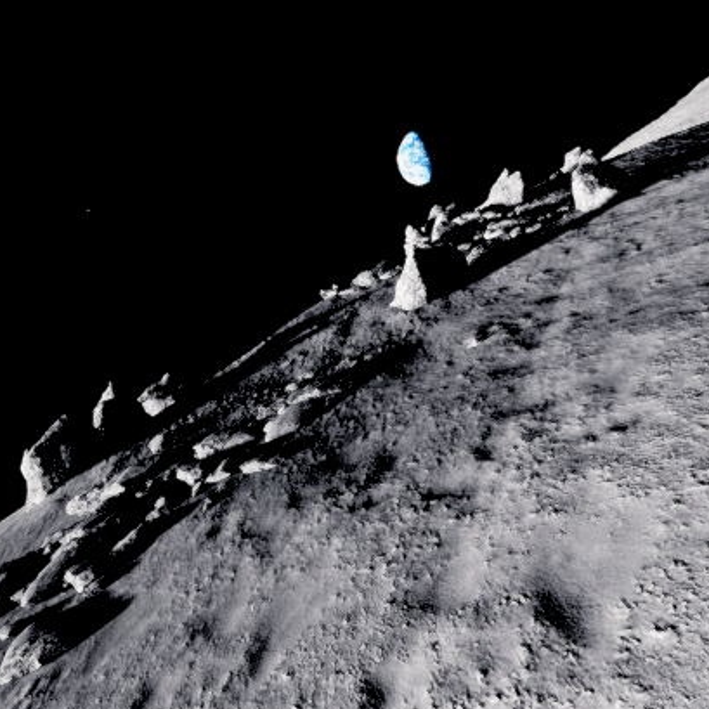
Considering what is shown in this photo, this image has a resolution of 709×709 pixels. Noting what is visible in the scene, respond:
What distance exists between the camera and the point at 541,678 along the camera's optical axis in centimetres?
388

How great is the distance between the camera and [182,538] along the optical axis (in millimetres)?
11822

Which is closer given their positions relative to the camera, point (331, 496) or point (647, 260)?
point (331, 496)

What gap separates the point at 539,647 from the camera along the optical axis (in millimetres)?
4156

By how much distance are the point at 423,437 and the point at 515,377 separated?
215 cm

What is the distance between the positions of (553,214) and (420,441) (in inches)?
781

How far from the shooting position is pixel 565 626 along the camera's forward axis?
13.7ft

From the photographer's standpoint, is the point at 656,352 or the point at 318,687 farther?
the point at 656,352

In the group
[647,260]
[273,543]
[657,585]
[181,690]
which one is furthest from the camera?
[647,260]

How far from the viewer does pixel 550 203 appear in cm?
2996

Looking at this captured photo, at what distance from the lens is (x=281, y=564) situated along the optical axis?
870 centimetres

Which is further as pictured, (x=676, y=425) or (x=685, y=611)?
(x=676, y=425)

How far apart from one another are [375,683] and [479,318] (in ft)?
39.9

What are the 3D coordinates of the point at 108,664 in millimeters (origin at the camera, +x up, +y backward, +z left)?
(-4928, -8673, 3863)

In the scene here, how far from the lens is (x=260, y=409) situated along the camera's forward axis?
17.4 meters

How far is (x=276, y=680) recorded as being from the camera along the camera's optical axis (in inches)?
237

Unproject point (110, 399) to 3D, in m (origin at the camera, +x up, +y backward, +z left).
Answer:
(-1.95, -23.17, 9.80)

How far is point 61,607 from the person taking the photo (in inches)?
472

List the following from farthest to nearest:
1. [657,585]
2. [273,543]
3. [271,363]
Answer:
[271,363]
[273,543]
[657,585]

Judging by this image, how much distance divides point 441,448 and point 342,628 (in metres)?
3.80

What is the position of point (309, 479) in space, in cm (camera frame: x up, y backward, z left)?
(-261, -1133, 90)

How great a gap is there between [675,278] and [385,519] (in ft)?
23.1

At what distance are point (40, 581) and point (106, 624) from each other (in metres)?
3.93
